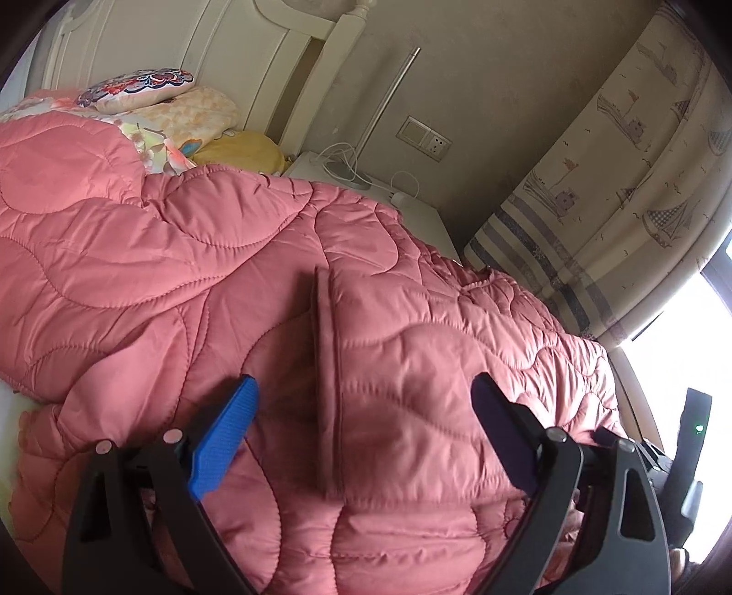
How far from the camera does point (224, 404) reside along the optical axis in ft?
0.27

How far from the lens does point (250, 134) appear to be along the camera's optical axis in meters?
0.67

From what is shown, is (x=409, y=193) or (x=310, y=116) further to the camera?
(x=409, y=193)

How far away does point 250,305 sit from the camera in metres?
0.14

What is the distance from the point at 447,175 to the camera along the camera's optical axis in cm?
83.0

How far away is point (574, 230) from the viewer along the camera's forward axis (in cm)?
61.6

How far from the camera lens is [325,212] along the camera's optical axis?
0.754 feet

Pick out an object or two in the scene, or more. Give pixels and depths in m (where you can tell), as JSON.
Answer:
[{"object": "sailboat curtain", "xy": [641, 183]}, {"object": "yellow cushion", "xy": [243, 151], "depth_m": 0.592}, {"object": "large pink quilted padded coat", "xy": [229, 284], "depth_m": 0.138}, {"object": "white nightstand", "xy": [425, 220]}, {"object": "cream headboard", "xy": [183, 51]}]

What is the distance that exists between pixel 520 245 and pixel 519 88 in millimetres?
525

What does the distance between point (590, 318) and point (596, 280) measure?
0.10 metres

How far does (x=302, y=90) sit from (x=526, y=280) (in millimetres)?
833

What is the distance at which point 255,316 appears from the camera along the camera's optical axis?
0.436 feet

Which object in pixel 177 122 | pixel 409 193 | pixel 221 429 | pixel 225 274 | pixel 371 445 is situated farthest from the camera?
pixel 409 193

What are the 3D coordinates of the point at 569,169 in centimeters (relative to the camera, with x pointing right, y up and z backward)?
(63.5, 40.9, -63.3)

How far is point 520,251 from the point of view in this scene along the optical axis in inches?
29.24

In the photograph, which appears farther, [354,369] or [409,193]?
[409,193]

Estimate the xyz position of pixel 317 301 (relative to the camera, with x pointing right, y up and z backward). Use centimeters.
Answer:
(-2.3, 0.0, -13.5)

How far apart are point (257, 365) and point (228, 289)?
4.5cm
